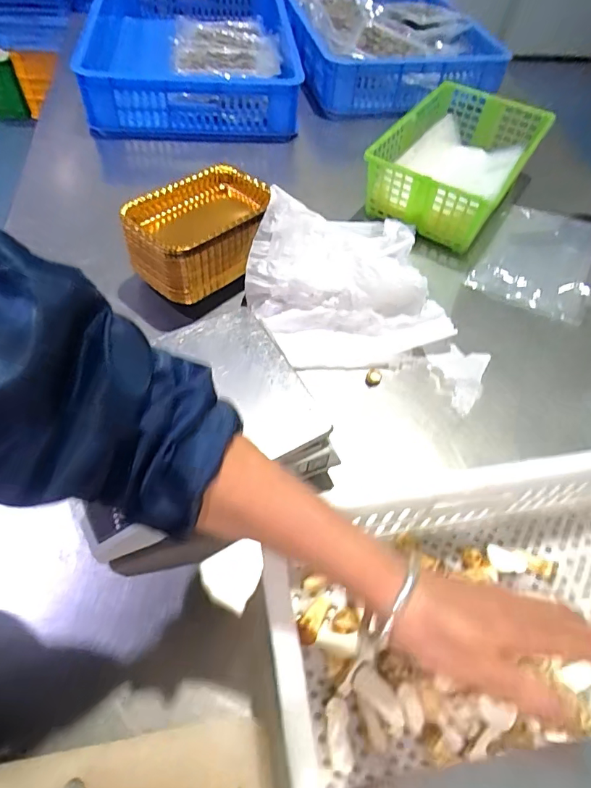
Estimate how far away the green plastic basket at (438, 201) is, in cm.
82.3
